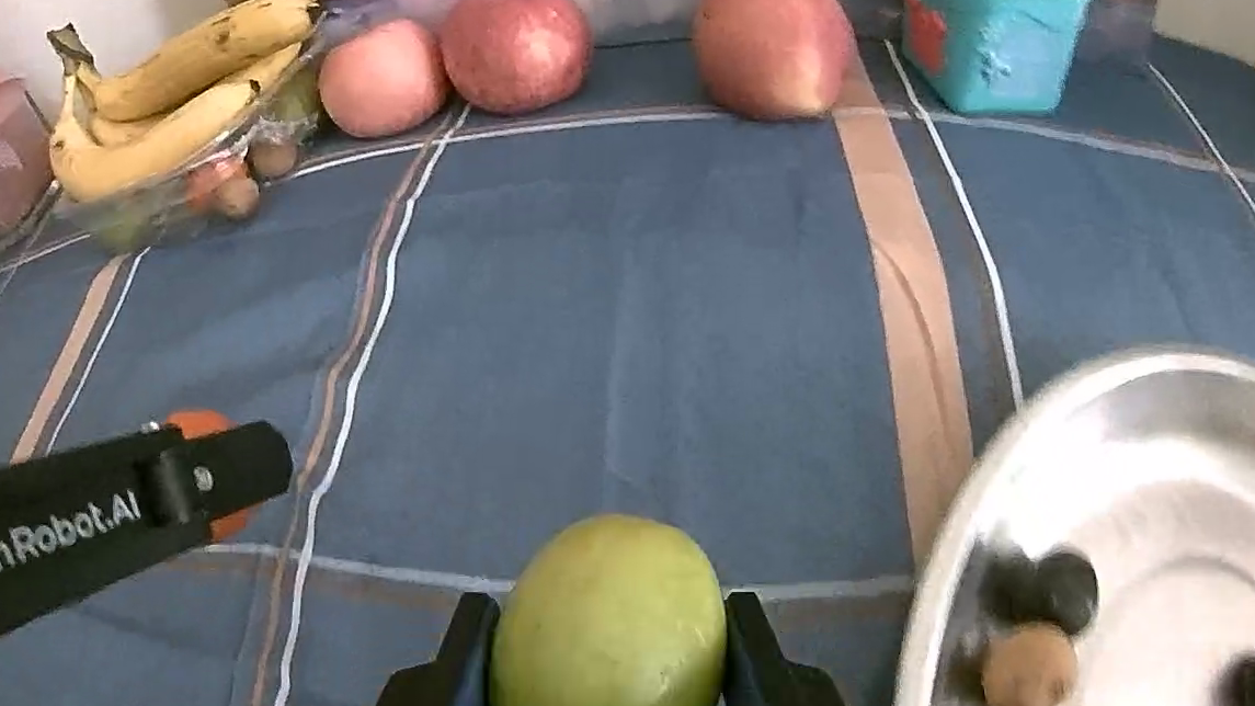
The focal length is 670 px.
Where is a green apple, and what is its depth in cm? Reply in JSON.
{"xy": [608, 662], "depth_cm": 9.5}
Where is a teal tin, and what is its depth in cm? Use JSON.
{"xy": [989, 15], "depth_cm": 22.2}
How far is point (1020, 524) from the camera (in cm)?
16.3
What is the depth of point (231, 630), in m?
0.204
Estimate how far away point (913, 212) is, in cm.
23.6
